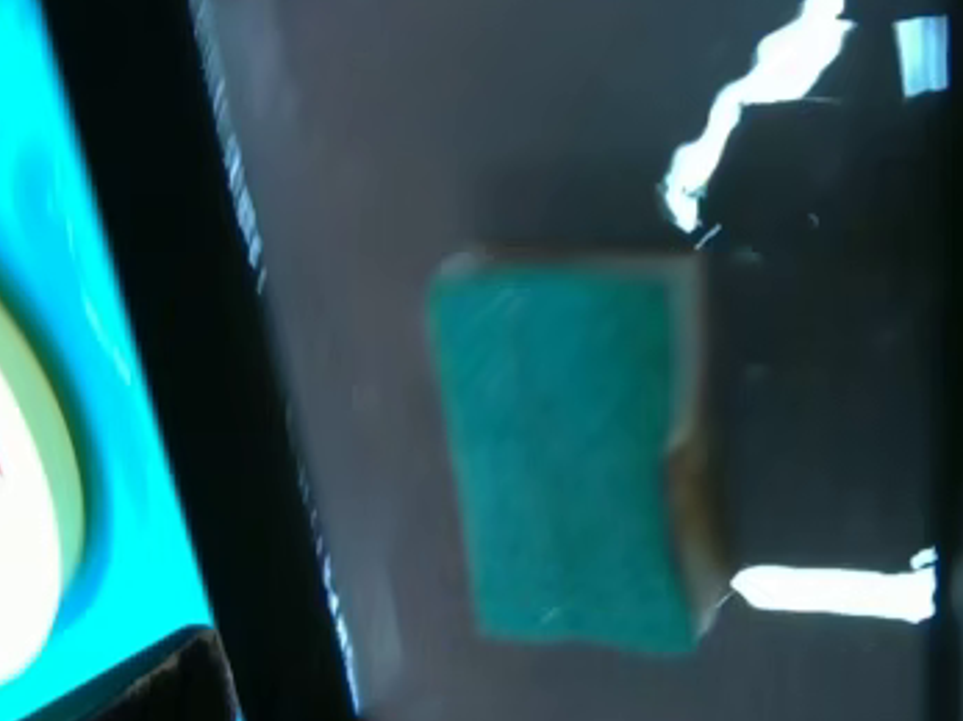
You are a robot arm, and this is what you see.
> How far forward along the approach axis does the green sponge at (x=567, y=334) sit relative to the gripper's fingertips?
103 millimeters forward.
